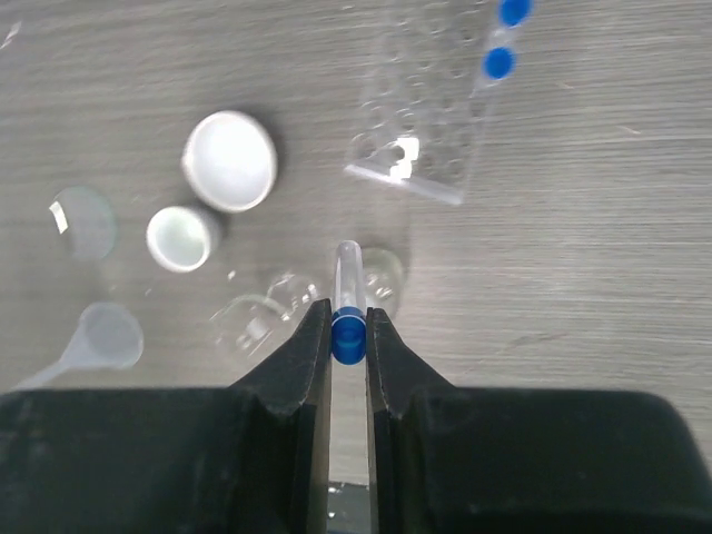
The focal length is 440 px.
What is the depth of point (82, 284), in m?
0.374
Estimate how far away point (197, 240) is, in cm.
32.3
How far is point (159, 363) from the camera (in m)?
0.383
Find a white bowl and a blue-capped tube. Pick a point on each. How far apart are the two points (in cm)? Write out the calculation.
White bowl: at (228, 155), depth ≈ 30.1 cm
Blue-capped tube: at (349, 284), depth ≈ 16.5 cm
Gap across the image ≈ 12.0 cm
Depth gap = 30.1 − 16.5 = 13.6 cm
Total distance = √(gap across the image² + depth gap²) = √(12.0² + 13.6²) = 18.1 cm
